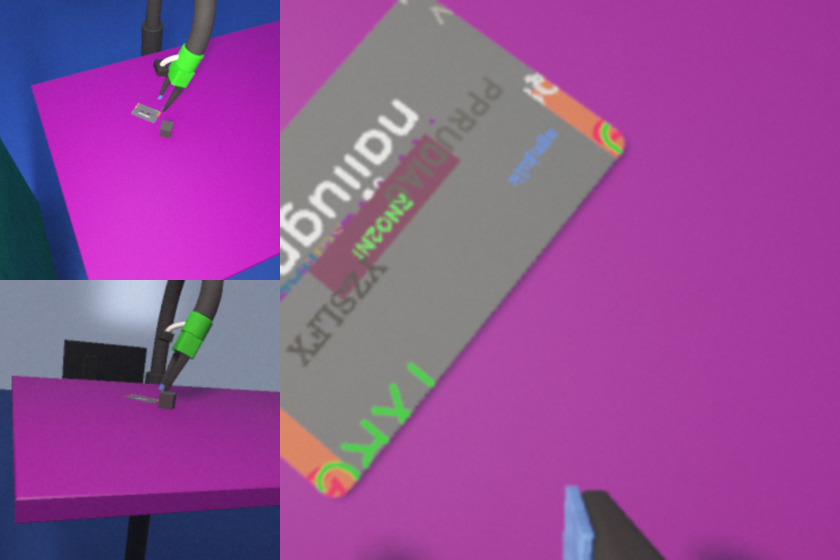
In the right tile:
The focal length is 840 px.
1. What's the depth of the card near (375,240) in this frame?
~15.5 centimeters.
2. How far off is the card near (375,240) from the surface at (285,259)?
~1.7 centimeters.
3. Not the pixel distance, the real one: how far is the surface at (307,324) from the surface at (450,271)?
~2.8 centimeters.
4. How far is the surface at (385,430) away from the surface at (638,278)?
~5.4 centimeters.
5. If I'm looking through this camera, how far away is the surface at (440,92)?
~16.2 centimeters.
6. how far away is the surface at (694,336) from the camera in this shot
~15.6 centimeters.
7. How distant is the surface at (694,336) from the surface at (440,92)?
~6.6 centimeters.
